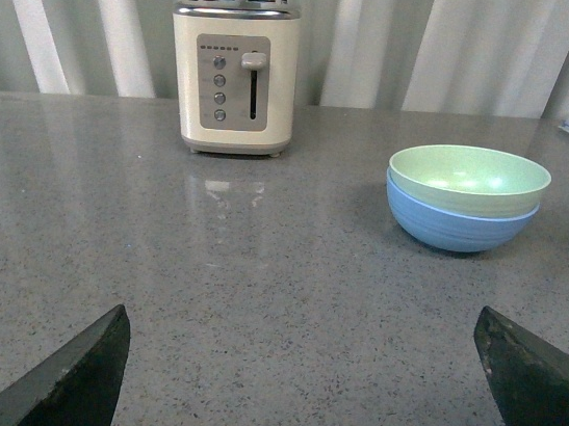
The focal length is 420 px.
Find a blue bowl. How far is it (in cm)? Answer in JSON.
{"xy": [439, 228], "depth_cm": 35.0}
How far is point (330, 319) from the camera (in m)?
0.30
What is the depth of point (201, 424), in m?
0.23
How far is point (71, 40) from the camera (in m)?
0.76
